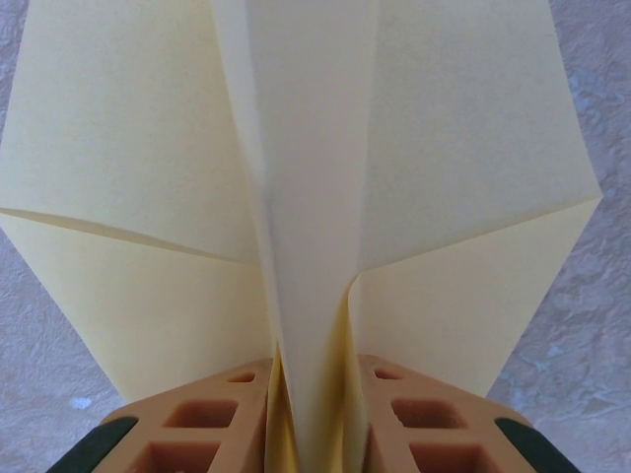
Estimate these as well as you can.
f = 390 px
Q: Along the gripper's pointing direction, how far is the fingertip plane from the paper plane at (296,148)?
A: 17 millimetres
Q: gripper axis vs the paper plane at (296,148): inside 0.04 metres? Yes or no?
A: no
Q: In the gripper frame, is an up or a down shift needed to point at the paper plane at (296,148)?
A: up
